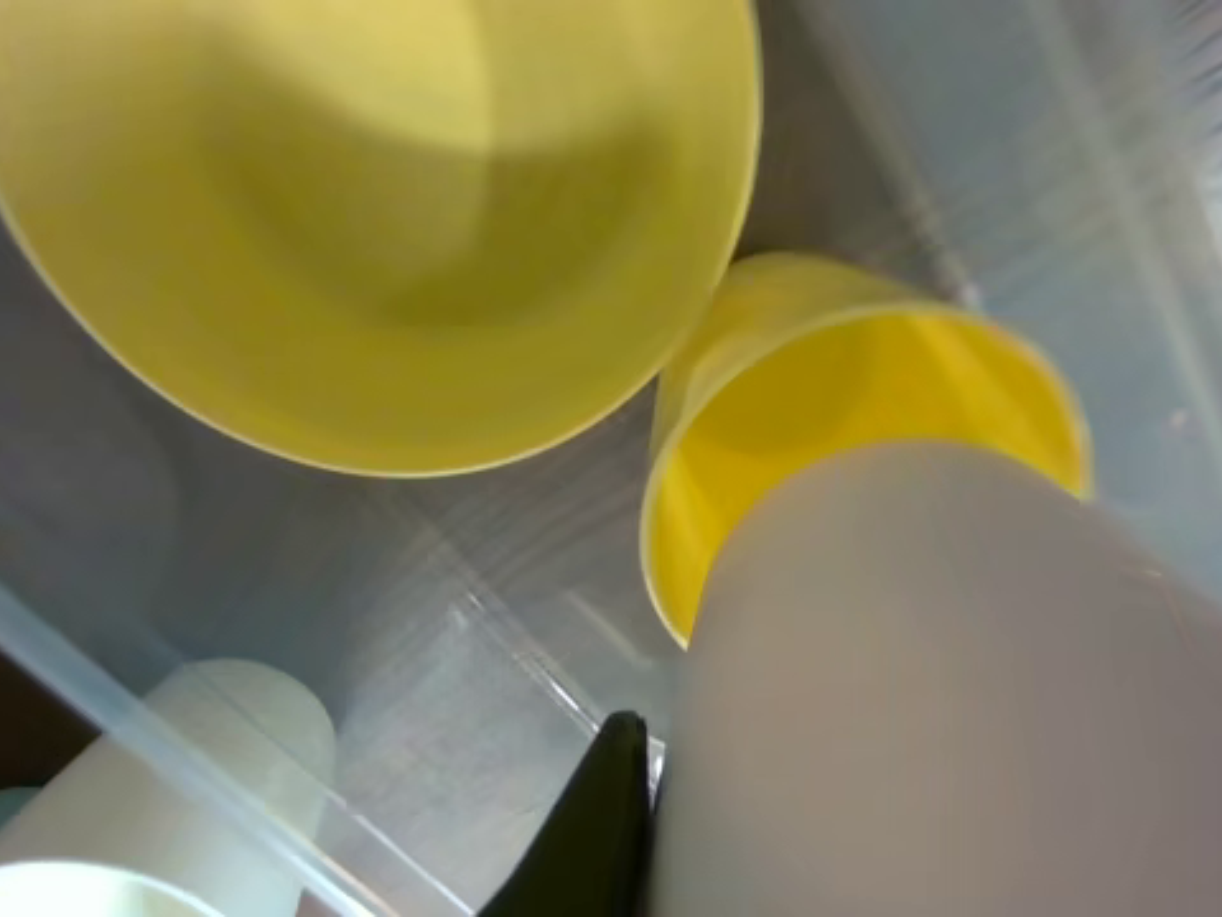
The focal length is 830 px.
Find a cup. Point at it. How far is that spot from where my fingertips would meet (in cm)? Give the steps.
Where the fingertips would meet: pixel (666, 753), depth ≈ 9.5 cm
Cup: pixel (375, 212), depth ≈ 17.5 cm
Ahead = object depth - fingertip depth = 17.5 - 9.5 = 8.0 cm
Right of the fingertips ≈ -6.3 cm
Down from the fingertips ≈ -8.6 cm
Distance = √(ahead² + right² + down²) = √(8.0² + (-6.3)² + (-8.6)²) = 13.3 cm
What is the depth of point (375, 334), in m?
0.174
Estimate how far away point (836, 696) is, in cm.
6.7
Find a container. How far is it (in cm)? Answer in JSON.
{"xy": [986, 166], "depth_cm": 20.2}
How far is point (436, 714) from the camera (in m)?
0.263
